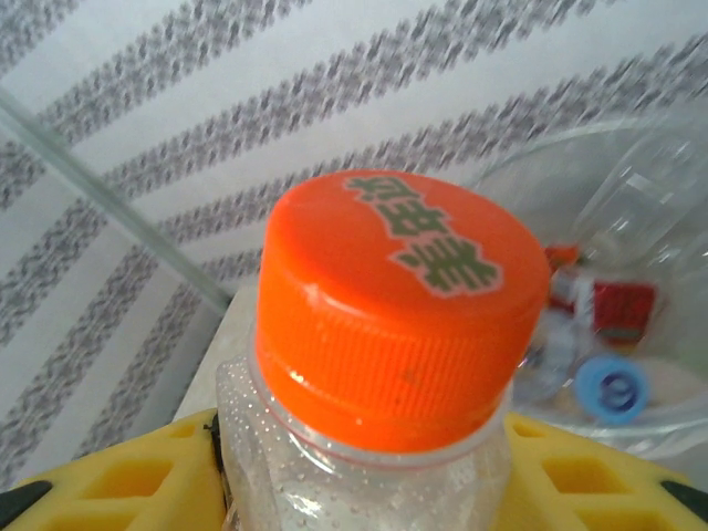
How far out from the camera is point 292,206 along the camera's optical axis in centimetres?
7.1

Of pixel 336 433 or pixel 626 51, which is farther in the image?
pixel 626 51

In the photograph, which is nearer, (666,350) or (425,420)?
(425,420)

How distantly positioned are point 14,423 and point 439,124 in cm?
79.8

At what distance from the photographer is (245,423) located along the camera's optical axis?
7.4 centimetres

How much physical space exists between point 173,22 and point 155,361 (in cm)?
64.5

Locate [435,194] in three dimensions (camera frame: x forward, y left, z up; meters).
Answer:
(0.080, -0.015, 0.014)

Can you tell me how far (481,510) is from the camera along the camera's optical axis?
7.0 centimetres

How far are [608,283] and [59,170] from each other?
0.898m

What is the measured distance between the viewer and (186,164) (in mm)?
752

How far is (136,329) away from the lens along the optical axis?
0.883 metres

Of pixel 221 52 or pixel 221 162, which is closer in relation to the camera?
pixel 221 52

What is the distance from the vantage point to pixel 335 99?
584 mm

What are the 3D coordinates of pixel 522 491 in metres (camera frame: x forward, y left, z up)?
(0.068, -0.027, -0.035)

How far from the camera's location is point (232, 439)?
0.075 m

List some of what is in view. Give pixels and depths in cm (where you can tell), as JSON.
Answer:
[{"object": "orange cap", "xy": [404, 299], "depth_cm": 5.5}, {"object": "clear bottle", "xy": [365, 453]}]

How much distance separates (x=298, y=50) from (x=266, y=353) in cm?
56.0

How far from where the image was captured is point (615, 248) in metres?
0.408
